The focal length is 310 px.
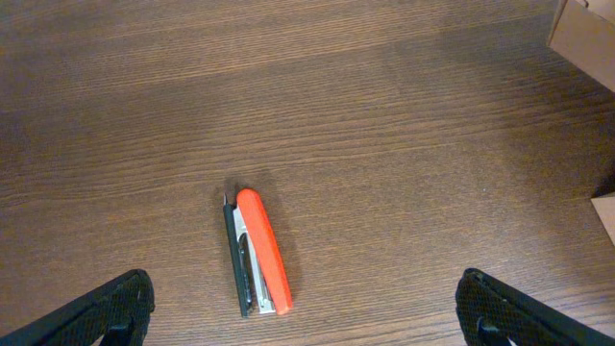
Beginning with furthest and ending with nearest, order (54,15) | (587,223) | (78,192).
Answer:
(54,15) > (78,192) > (587,223)

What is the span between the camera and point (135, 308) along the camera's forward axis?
0.086 metres

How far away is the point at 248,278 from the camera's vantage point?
0.259 meters

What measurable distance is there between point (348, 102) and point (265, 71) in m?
0.086

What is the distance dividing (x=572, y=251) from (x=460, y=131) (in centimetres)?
12.8

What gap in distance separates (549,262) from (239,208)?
253 millimetres

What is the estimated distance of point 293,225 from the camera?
27.3 cm

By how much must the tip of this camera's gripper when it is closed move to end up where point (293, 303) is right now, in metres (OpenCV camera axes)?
(-0.011, 0.075, 0.167)

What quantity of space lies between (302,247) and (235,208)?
6.6 centimetres

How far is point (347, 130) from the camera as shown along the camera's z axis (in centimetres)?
28.3

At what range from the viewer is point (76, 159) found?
30.8 cm

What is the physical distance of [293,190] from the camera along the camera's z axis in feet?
0.915

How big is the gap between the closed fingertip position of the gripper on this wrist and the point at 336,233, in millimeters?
176

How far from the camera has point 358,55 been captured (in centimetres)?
29.4

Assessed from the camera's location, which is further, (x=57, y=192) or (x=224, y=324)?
(x=57, y=192)

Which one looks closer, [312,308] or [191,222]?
[312,308]

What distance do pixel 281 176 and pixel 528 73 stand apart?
0.238 metres

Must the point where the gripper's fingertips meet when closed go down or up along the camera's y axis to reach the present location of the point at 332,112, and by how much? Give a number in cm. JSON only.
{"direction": "up", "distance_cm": 9.0}

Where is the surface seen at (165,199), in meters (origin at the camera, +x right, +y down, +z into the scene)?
(-0.133, 0.024, 0.291)

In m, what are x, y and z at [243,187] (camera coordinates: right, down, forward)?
(-0.059, 0.013, 0.284)

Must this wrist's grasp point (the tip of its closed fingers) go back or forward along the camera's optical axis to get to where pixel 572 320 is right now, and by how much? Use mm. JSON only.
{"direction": "back", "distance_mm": 32}

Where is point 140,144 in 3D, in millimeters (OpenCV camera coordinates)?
(-164, -29, 303)

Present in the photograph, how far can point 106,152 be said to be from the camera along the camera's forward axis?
1.004ft

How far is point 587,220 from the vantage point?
0.814 ft

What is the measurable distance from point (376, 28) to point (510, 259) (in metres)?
0.235

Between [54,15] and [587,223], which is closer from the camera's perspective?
[587,223]

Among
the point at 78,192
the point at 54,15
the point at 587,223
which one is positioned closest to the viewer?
the point at 587,223
